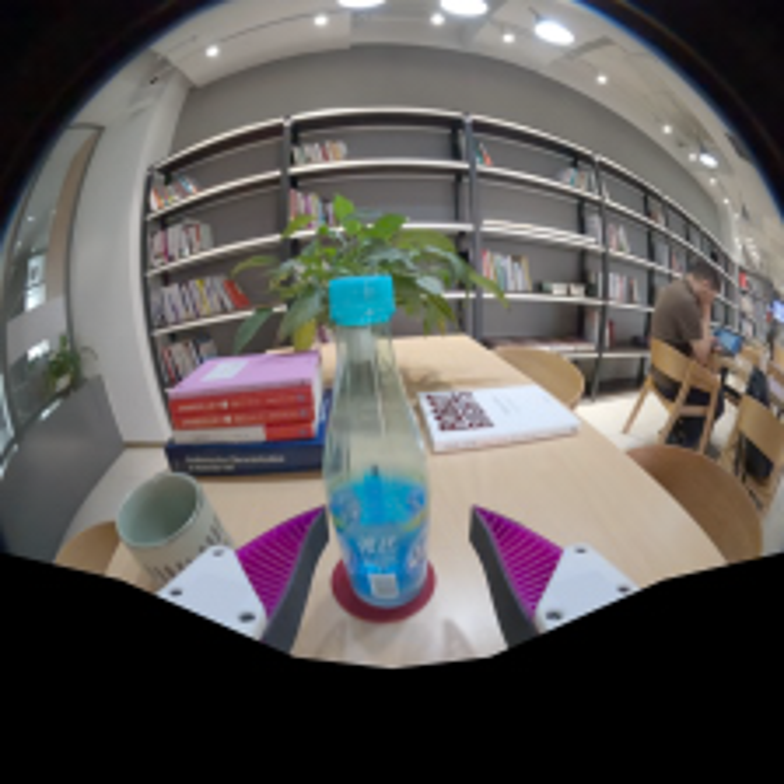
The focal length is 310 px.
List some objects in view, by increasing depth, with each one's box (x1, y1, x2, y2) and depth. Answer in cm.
1. clear plastic bottle: [322, 276, 430, 609], 14.6 cm
2. dark red coaster: [332, 560, 434, 623], 21.1 cm
3. ceramic mug: [116, 472, 234, 588], 21.7 cm
4. red book: [168, 385, 315, 416], 34.9 cm
5. dark blue book: [164, 388, 332, 476], 35.3 cm
6. red book: [172, 406, 315, 430], 35.5 cm
7. pink book: [168, 350, 322, 399], 37.4 cm
8. white book: [416, 385, 578, 452], 45.2 cm
9. wooden chair: [494, 346, 584, 410], 78.6 cm
10. red book: [224, 280, 252, 308], 169.4 cm

